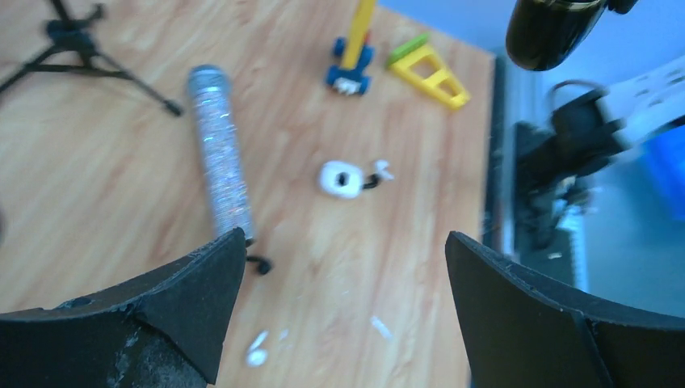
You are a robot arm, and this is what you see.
The camera sees the surface at (x=661, y=82) at a depth of 15.0 inches.
Going straight from the surface at (x=493, y=29) to the surface at (x=337, y=301) covers 23.9 inches.
Depth comparison of the surface at (x=237, y=127) and the surface at (x=463, y=22): the farther is the surface at (x=463, y=22).
Comparing the surface at (x=493, y=29) and the surface at (x=337, y=301), the smaller distance from the camera belongs to the surface at (x=337, y=301).
A straight line from the surface at (x=531, y=102) to the surface at (x=463, y=22) would be 8.1 inches long.
The surface at (x=284, y=187) and the surface at (x=661, y=82) are 17.3 inches apart.
Compared with the surface at (x=284, y=187), the surface at (x=531, y=102) is farther from the lens by 8.6 inches.
